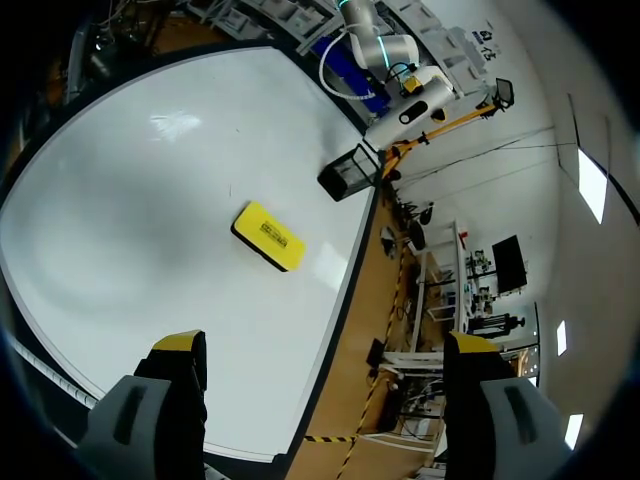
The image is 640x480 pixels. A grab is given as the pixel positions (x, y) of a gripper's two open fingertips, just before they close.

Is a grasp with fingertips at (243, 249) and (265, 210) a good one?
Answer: Yes

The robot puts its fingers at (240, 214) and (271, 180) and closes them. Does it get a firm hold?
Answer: No

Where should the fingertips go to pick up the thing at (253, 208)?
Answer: [[234, 248], [268, 208]]

